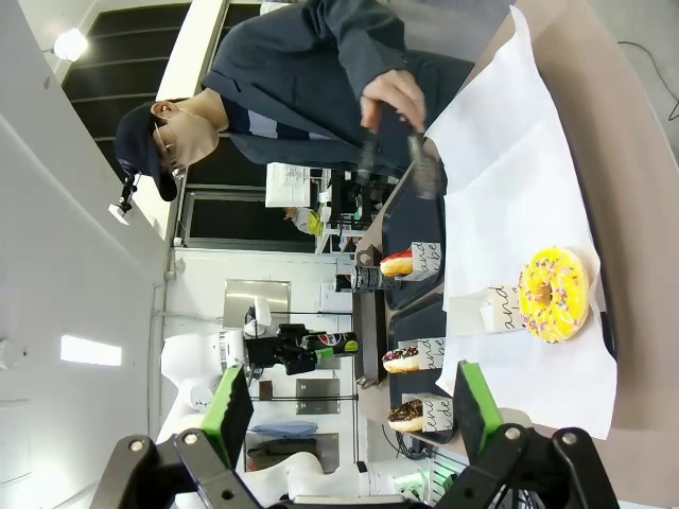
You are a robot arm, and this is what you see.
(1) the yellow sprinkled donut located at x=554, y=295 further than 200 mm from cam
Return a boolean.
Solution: True
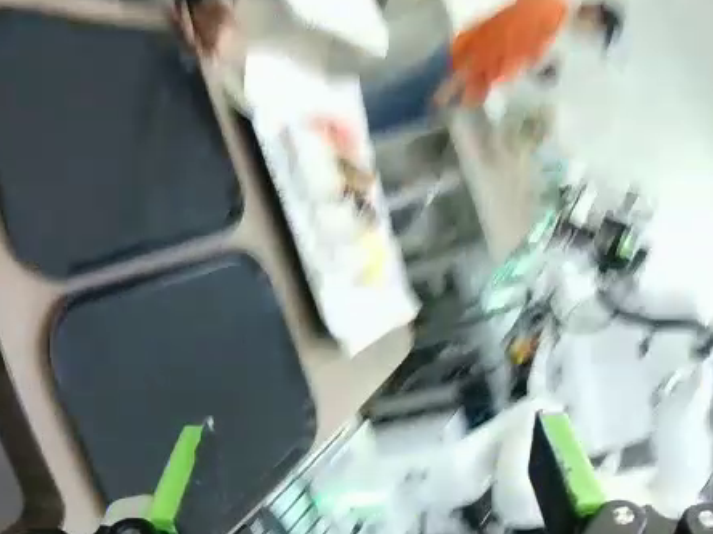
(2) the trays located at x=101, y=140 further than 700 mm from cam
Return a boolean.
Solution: False
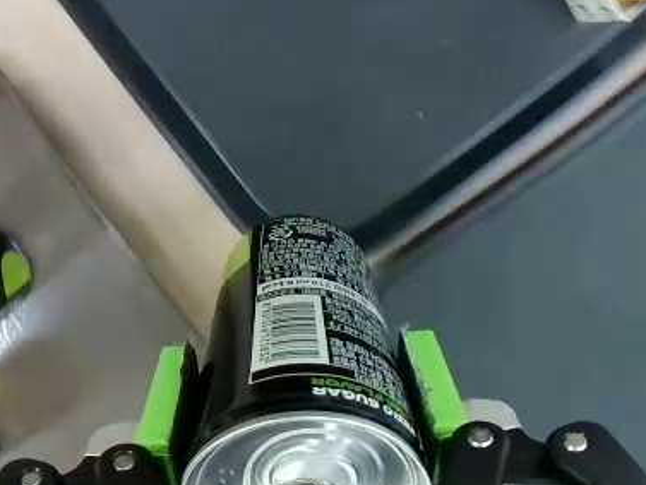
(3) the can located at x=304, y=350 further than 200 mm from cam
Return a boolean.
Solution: False
